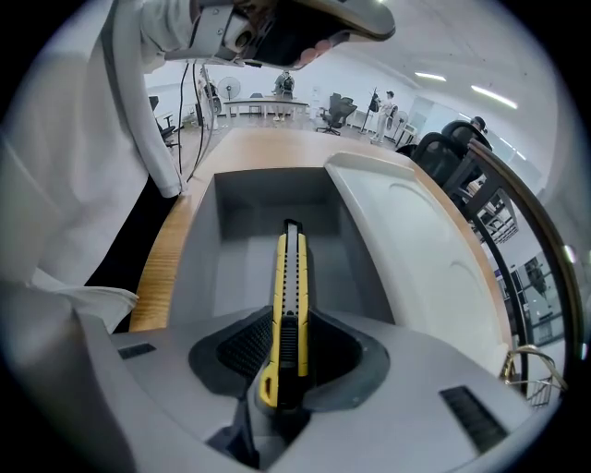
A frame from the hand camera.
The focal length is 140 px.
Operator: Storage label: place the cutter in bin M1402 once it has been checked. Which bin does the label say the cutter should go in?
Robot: The cutter should go in bin M1402.
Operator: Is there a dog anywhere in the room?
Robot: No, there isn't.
Operator: As seen in the photo, which lies farther from the camera: the spot at <277, 291> or the spot at <257, 174>?
Robot: The spot at <257, 174>.
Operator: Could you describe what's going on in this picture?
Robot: A gripper is holding a utility knife over an open box on a wooden table, with a pale tray lying beside the box. Someone in light clothing stands close by on the left. Behind them is a bright room with office chairs, tables and a few other people.
Operator: distance from the open grey box @ <241, 213> to the spot at <257, 174>? No need to be exact.
Robot: 53 mm.
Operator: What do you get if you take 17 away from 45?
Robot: Taking 17 away from 45 leaves 28.
Operator: Where along the depth axis is the spot at <186, 317>, counting from the camera? No need to be exact.
Robot: 73 mm.
Operator: What's the camera-distance offset of the open grey box @ <241, 213> beyond the yellow-and-black utility knife @ <288, 304>? No need to be exact.
Robot: 58 mm.
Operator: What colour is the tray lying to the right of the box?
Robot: The tray is white.
